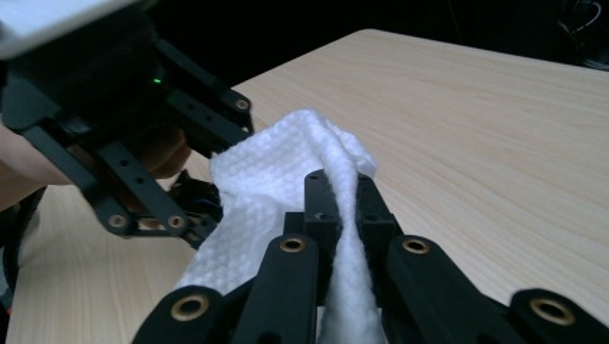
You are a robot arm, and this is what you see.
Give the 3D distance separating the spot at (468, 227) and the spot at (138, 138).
8.7 inches

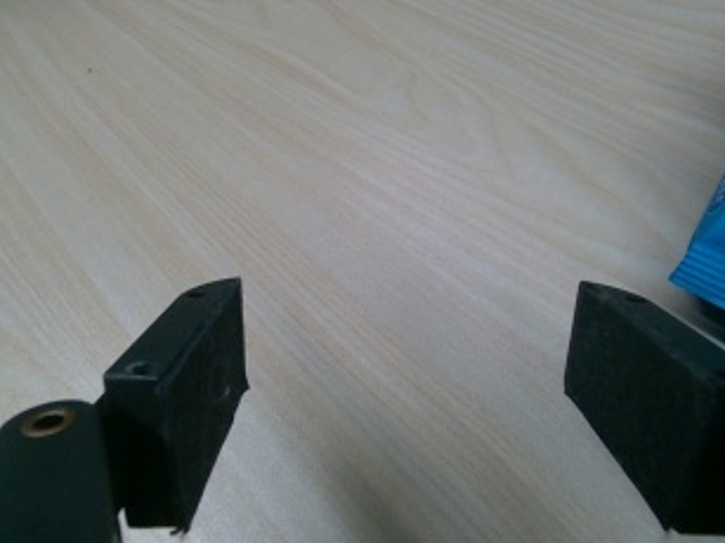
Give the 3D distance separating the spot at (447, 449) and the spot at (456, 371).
0.8 inches

